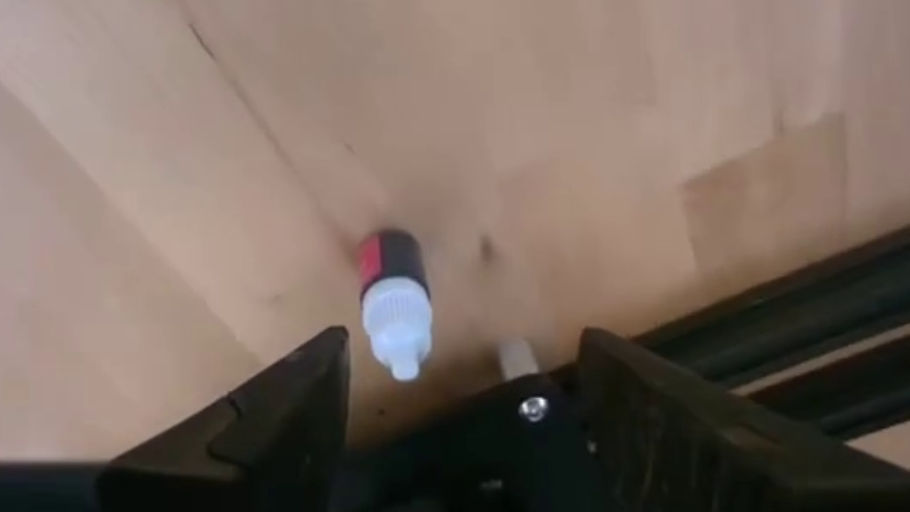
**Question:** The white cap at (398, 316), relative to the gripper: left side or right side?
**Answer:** Measured against the claw, the white cap at (398, 316) lies left.

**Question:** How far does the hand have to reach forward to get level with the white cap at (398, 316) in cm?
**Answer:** Along where the gripper points, the separation between its tips and the white cap at (398, 316) is 2.3 cm.

